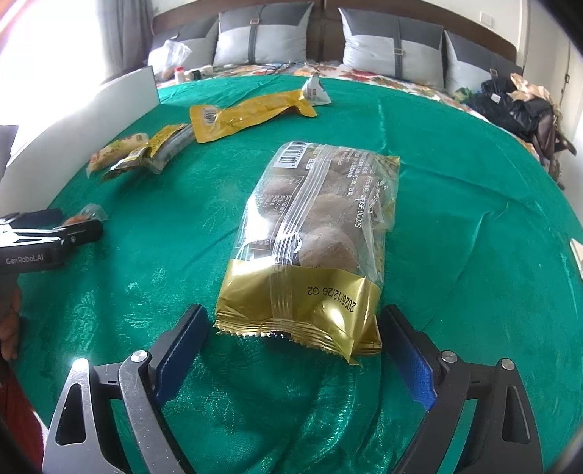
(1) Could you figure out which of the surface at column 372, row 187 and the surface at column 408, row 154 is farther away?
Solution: surface at column 408, row 154
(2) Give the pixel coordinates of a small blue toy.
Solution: can't see any small blue toy
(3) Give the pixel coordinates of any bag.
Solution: column 313, row 236
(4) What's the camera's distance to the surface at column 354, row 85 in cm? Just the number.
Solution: 41.5
